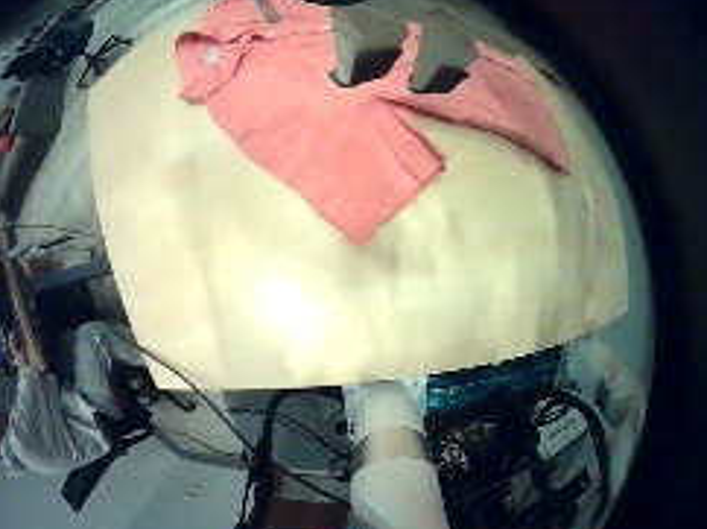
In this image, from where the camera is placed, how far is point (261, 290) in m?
0.27

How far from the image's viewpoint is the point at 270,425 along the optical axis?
233mm

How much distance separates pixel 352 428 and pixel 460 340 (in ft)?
0.77

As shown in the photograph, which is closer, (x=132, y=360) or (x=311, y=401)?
(x=311, y=401)

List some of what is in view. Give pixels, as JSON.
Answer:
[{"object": "shirt", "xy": [349, 118]}]

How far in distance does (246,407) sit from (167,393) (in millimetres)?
1073

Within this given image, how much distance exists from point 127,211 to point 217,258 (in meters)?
0.20

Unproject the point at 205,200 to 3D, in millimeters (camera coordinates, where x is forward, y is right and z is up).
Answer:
(252, -184, 99)

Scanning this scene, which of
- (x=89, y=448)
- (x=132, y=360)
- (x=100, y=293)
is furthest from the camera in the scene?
(x=100, y=293)

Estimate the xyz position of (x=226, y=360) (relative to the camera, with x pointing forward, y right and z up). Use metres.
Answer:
(0.268, -0.186, -0.142)

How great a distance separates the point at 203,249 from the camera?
256 mm

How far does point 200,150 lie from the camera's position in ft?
0.81

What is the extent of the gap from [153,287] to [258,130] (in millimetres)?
288

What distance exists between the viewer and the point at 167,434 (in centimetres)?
102.5

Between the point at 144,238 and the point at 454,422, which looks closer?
the point at 144,238

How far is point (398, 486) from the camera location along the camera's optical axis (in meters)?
0.13

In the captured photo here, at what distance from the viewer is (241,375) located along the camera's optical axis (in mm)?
271

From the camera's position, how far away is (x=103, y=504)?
0.15 meters
